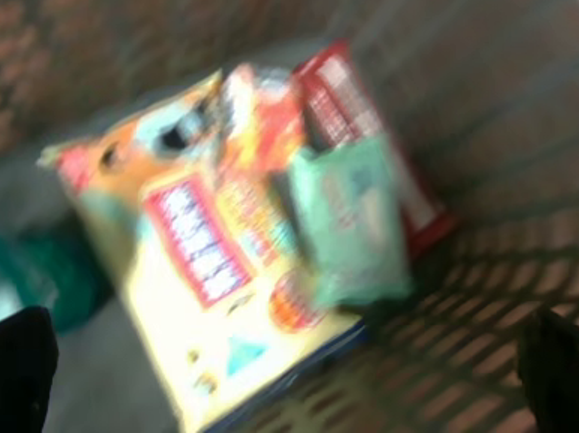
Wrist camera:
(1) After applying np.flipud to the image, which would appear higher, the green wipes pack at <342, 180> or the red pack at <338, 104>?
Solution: The green wipes pack
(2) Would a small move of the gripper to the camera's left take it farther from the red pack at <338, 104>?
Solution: Yes
